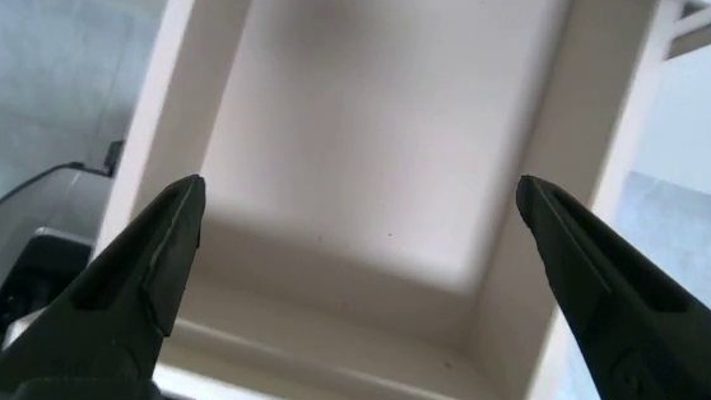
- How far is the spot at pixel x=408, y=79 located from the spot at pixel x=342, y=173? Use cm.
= 12.0
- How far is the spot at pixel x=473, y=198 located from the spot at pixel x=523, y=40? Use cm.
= 16.9
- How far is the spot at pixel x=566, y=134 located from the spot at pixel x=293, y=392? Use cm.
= 30.9
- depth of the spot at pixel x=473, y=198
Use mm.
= 449
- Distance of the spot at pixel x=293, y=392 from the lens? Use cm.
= 29.4
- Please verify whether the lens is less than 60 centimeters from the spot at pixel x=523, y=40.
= Yes
